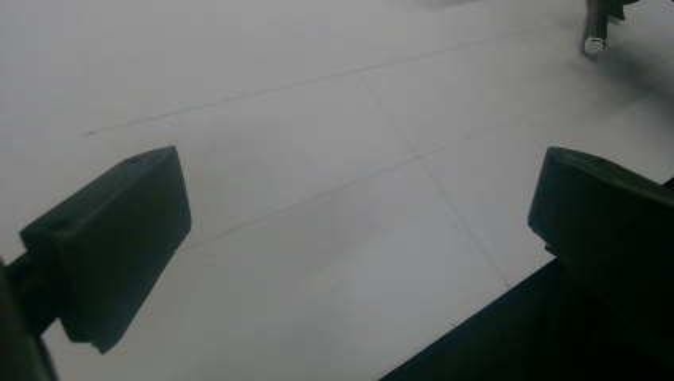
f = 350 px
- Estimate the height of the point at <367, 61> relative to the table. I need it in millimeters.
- 0 millimetres
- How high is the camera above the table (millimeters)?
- 195 millimetres
